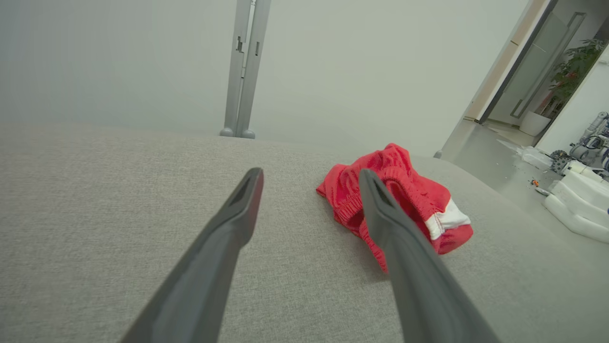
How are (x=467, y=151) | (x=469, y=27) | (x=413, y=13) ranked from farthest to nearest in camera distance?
1. (x=467, y=151)
2. (x=469, y=27)
3. (x=413, y=13)

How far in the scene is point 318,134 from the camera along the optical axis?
0.853 meters

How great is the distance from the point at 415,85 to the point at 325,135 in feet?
1.297

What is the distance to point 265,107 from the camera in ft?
2.397

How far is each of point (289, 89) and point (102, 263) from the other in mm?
639

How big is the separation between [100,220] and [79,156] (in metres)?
0.121

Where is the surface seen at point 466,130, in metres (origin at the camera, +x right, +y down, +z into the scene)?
(2.213, -0.451, 3.128)

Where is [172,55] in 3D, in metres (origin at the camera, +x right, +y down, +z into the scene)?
(-0.330, -0.270, 0.571)

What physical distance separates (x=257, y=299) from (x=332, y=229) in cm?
11.6

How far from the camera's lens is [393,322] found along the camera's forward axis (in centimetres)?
20.1

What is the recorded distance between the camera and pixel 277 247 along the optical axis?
9.05 inches

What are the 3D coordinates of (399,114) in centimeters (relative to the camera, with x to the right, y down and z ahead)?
(38.1, -20.0, 93.2)

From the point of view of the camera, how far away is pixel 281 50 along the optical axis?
651mm

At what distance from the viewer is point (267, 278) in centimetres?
20.0

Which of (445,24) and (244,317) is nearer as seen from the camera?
(244,317)

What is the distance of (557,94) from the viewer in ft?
11.862

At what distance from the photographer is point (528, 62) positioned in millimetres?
3524

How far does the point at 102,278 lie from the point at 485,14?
3.945 ft

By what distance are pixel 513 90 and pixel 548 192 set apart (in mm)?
2943

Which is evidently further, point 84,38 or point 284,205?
point 84,38

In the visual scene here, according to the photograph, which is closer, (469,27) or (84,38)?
(84,38)

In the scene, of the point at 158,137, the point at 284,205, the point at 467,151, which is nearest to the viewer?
the point at 284,205

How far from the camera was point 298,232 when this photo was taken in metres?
0.253
